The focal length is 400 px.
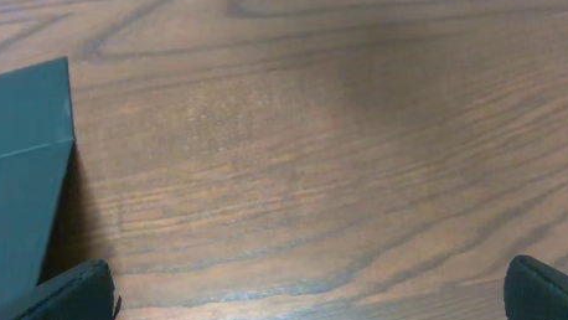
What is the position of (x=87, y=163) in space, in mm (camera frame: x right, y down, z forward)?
(-162, 2, 339)

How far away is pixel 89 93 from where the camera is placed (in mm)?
351

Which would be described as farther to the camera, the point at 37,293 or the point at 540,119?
the point at 540,119

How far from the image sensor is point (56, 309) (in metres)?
0.08

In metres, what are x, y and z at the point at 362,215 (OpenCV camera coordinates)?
(0.060, 0.041, 0.304)

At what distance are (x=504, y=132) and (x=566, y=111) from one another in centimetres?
5.1

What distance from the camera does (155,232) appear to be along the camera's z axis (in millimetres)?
321

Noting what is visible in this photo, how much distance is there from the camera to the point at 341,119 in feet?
1.05

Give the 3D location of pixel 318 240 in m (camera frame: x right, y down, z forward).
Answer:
(0.026, 0.060, 0.304)

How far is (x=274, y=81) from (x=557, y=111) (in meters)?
0.22

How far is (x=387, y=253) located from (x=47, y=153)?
0.28 metres

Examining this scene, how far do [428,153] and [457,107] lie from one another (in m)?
0.04

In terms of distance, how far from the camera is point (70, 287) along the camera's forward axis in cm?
8.2

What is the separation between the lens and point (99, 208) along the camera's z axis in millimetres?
331

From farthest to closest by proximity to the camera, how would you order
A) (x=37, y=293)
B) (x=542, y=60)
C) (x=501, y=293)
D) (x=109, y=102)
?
(x=109, y=102) → (x=542, y=60) → (x=501, y=293) → (x=37, y=293)

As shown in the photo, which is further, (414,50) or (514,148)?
(414,50)

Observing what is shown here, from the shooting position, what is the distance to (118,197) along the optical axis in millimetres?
330

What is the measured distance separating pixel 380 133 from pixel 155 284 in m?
0.21

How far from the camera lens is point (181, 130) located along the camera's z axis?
334mm

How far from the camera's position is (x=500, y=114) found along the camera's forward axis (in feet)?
1.00

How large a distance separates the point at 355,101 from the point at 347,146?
0.126 ft

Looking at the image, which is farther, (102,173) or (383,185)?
(102,173)

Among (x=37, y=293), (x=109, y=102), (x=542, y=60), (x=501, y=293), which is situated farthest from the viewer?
(x=109, y=102)
